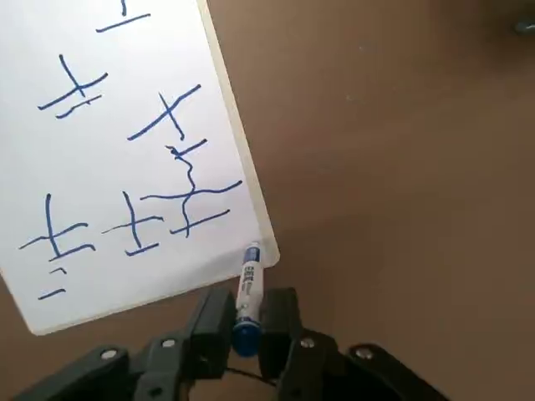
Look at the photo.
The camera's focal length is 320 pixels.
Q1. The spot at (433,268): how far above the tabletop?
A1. 0 cm

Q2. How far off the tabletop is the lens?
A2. 27 cm

